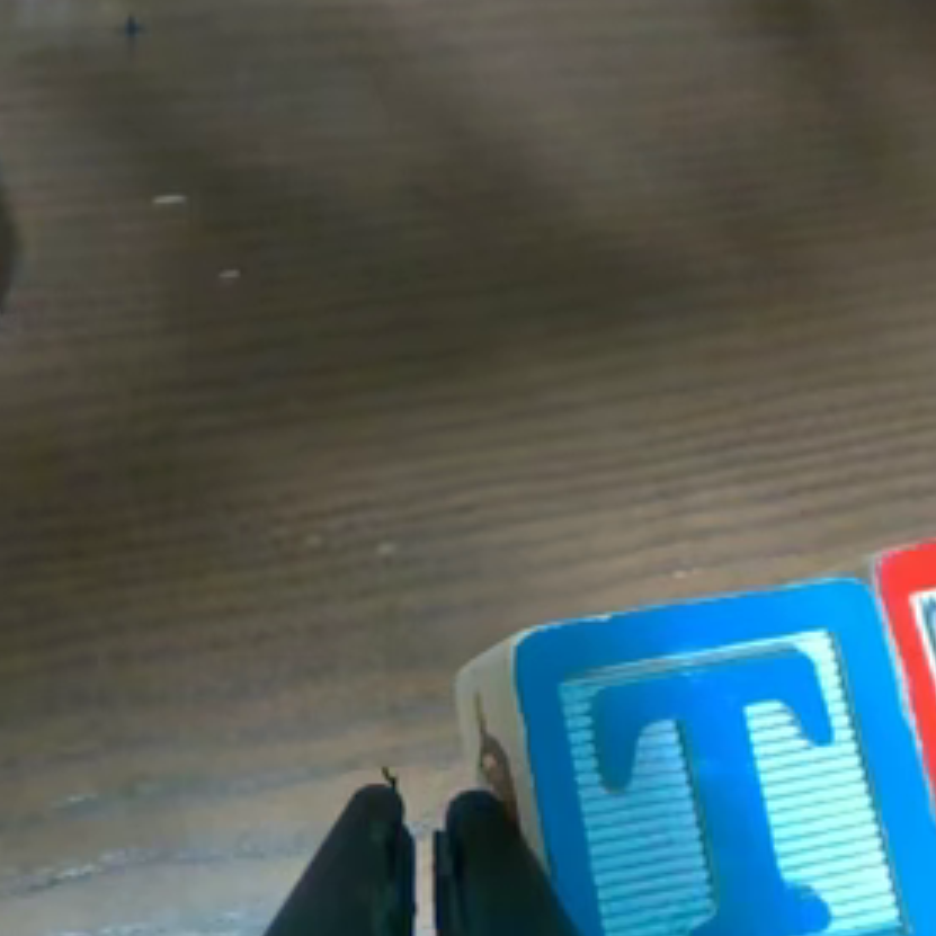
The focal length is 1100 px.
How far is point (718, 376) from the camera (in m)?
0.226
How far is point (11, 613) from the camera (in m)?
0.181
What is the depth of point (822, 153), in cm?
24.5
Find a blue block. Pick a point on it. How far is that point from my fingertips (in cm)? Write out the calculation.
Where the fingertips would meet: pixel (420, 846), depth ≈ 9.5 cm
Blue block: pixel (734, 805), depth ≈ 7.9 cm
Forward = object depth − fingertip depth = 7.9 − 9.5 = -1.6 cm
Right of the fingertips ≈ 2.3 cm
Down from the fingertips ≈ -0.9 cm
Distance = √(forward² + right² + down²) = √((-1.6)² + 2.3² + (-0.9)²) = 2.9 cm
